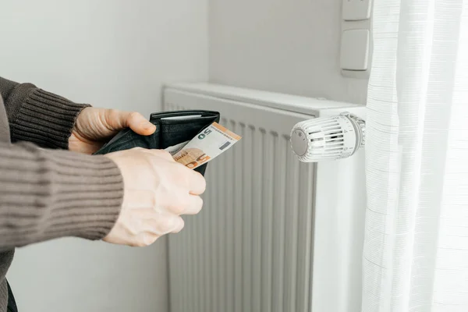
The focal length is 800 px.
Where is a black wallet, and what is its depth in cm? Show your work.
Position in the image: (164, 132)
Edges: (94, 154), (219, 118)
Size in the image = √((219 - 94)² + (154 - 118)²) = 130 px
Actual size ≈ 14.6 cm
Depth = focal length · actual size / size in the image = 800 · 14.6 / 130 = 89.8 cm
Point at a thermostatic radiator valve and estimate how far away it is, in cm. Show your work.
Position in the image: (328, 137)
Edges: (291, 145), (365, 130)
Size in the image = √((365 - 291)² + (145 - 130)²) = 76 px
Actual size ≈ 8.1 cm
Depth = focal length · actual size / size in the image = 800 · 8.1 / 76 = 85.3 cm
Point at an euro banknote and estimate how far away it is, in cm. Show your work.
Position in the image: (204, 146)
Edges: (174, 159), (235, 133)
Size in the image = √((235 - 174)² + (159 - 133)²) = 66 px
Actual size ≈ 7.2 cm
Depth = focal length · actual size / size in the image = 800 · 7.2 / 66 = 87.3 cm
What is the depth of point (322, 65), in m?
1.014
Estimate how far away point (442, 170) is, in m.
0.764
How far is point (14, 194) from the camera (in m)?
0.682
